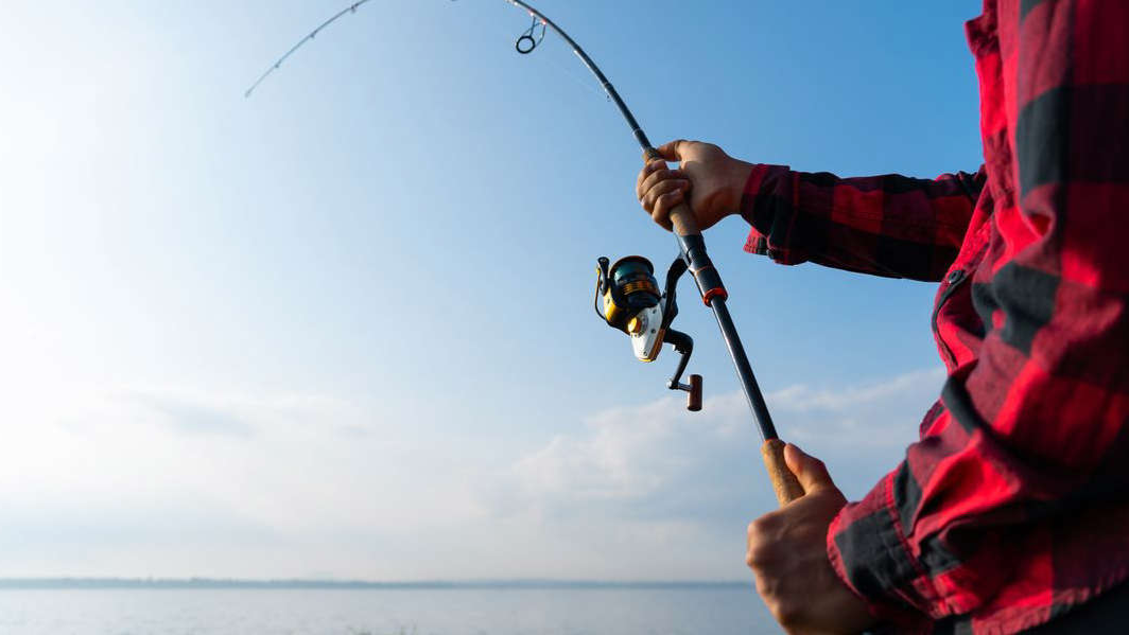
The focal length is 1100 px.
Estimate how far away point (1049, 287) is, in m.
0.380
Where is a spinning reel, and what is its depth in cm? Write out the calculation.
Position in the image: (647, 315)
Opposite edges: (602, 257), (701, 408)
Span in the image = sqrt((701 - 602)^2 + (408 - 257)^2) = 181 px
Physical span ≈ 15.5 cm
Distance = focal length * physical span / span in the image = 1100 * 15.5 / 181 = 94.2 cm
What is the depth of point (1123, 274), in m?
0.367
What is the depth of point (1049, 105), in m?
0.382
